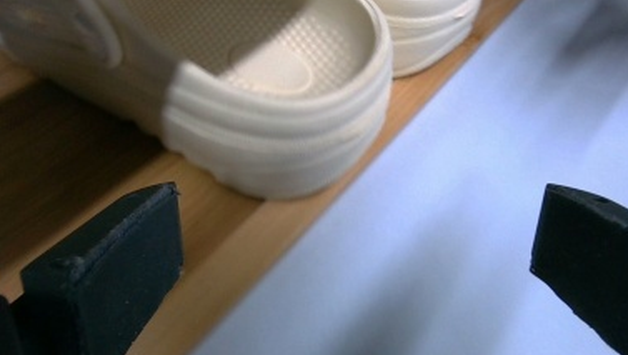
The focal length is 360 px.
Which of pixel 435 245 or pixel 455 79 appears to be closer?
pixel 435 245

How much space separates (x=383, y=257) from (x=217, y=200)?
7.5cm

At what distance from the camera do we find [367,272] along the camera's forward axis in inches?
5.80

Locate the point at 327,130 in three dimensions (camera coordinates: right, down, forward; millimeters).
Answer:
(5, -18, 139)

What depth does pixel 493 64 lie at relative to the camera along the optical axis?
0.20 meters

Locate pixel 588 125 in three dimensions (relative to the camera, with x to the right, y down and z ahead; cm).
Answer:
(14.1, -2.6, 17.9)

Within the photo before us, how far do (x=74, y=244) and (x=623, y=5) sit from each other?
0.31m

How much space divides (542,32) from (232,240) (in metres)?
0.21

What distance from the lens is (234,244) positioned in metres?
0.15

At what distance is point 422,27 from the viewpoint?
176 mm

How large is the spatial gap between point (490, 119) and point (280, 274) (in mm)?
130

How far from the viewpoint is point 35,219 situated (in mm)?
155

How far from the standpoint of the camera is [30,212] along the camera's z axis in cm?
15.6

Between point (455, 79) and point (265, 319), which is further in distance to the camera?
point (455, 79)

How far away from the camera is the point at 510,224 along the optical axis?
15.6 cm

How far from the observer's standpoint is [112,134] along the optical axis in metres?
0.17

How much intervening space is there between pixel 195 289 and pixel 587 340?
0.15 meters

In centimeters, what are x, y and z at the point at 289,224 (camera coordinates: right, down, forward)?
(-1.0, 1.9, 15.2)

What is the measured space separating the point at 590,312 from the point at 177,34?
0.20 m

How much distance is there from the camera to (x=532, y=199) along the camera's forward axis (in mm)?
161

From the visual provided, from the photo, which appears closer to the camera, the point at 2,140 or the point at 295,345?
the point at 295,345
